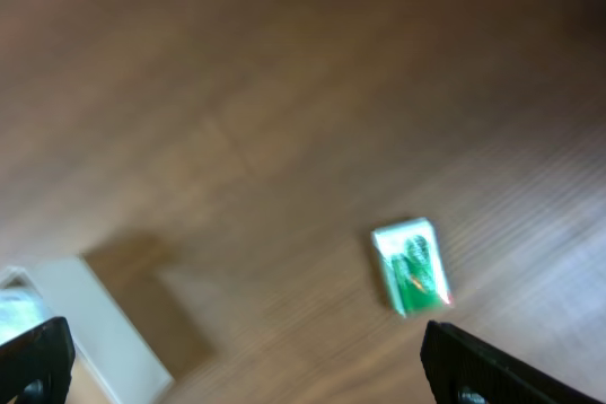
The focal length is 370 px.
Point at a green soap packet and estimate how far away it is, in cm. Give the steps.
Pixel: (406, 243)
Edges: (400, 223), (423, 309)
Apparent size = sqrt((423 - 400)^2 + (309 - 223)^2) = 89 px
Physical size ≈ 9.3 cm
Depth = focal length * physical size / apparent size = 370 * 9.3 / 89 = 38.7 cm
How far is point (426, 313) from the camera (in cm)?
39.7
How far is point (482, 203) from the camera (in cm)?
39.8
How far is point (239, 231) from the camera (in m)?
0.43
